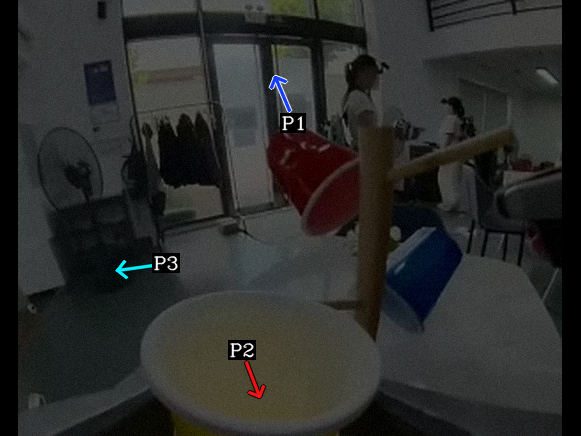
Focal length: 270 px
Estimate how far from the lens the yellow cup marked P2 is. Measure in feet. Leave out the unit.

0.2

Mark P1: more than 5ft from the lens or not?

yes

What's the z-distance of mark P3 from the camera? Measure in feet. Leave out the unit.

7.2

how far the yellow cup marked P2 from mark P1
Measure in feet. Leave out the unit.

13.3

